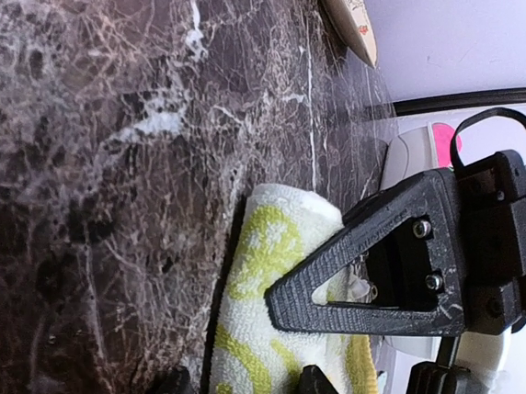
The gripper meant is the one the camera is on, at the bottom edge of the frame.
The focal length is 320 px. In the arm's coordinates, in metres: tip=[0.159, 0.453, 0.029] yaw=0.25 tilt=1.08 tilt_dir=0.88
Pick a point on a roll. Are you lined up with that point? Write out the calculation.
Roll: pixel (242, 318)
Spot straight below the gripper: (245, 381)
Offset right in the image ~ 0.003 m
Offset up in the image ~ 0.021 m
Image right, in the arm's axes = (cos(yaw), sin(yaw)) = (cos(0.25), sin(0.25)) = (0.969, 0.247)
Image up, in the arm's axes = (-sin(yaw), cos(yaw)) = (-0.247, 0.969)
Move = offset right * image right + offset up * image up = 0.003 * (0.969, 0.247) + 0.021 * (-0.247, 0.969) = (-0.002, 0.021) m
Goal = tip + move = (0.159, 0.453) + (-0.002, 0.021) = (0.157, 0.474) m
Distance to move = sqrt((-0.002)**2 + 0.021**2) = 0.021 m
Lined up (within 0.02 m)? 0.021 >= 0.02, so no
